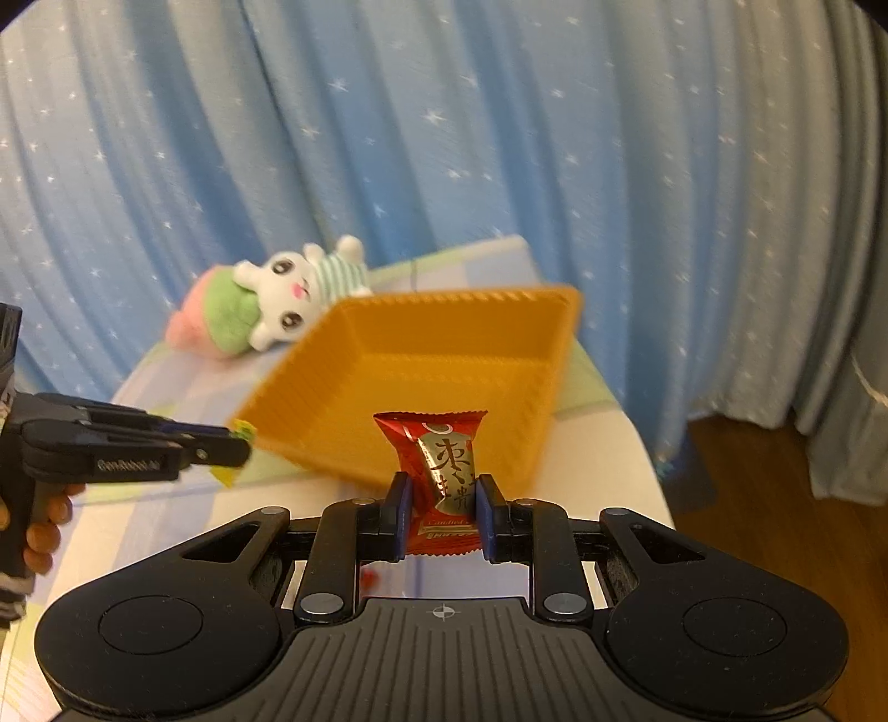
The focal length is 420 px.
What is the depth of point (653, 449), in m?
1.037
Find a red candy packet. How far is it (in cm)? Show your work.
Pixel: (433, 445)
Edges: (430, 414), (432, 554)
Span in pixels = √((432 − 430)² + (554 − 414)²) = 140 px
True span ≈ 4.9 cm
Distance = focal length × true span / span in pixels = 420 × 4.9 / 140 = 14.7 cm
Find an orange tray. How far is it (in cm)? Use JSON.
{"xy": [439, 352], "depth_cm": 42.9}
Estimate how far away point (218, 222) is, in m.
0.711
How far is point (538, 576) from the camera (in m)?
0.066
